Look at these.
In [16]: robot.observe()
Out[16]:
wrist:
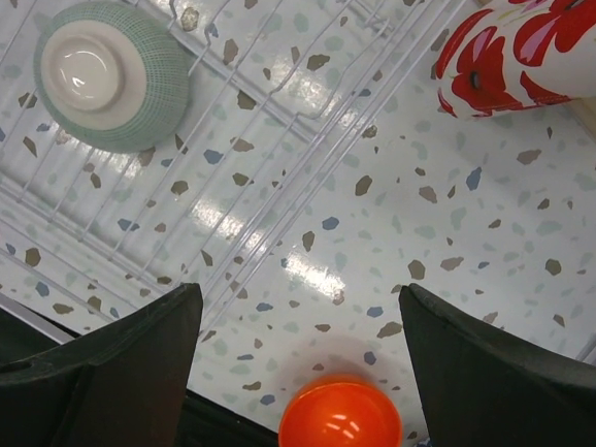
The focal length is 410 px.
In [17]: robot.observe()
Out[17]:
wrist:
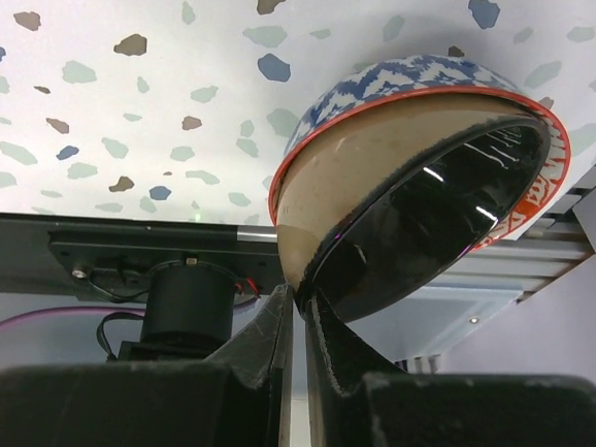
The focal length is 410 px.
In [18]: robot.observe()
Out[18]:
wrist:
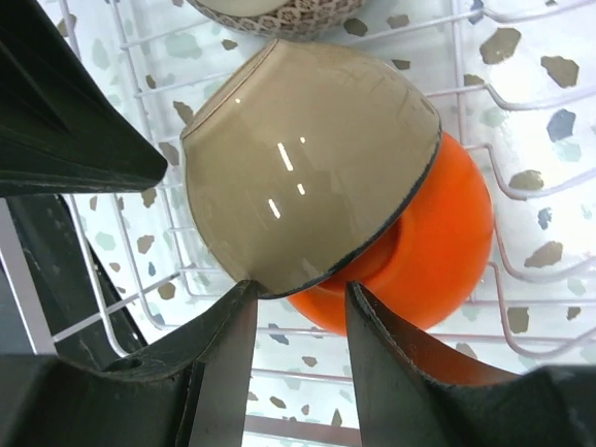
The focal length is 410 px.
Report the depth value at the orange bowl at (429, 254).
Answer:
approx. 16.1cm
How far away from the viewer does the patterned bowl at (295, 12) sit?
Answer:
approx. 17.1cm
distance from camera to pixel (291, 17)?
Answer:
approx. 17.4cm
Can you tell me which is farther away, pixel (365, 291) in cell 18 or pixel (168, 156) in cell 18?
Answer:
pixel (168, 156) in cell 18
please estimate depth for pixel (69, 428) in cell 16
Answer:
approx. 6.5cm
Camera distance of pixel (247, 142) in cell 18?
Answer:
approx. 13.0cm
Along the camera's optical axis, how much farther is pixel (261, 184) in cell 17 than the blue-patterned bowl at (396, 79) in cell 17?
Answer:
approx. 11.5cm
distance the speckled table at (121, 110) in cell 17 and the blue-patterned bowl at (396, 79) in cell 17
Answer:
approx. 13.6cm
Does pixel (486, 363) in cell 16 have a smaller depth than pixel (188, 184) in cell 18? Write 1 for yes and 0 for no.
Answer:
1
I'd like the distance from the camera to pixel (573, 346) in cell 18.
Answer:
approx. 22.3cm
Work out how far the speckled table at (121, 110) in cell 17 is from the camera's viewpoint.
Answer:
approx. 19.9cm
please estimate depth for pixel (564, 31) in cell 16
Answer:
approx. 16.7cm
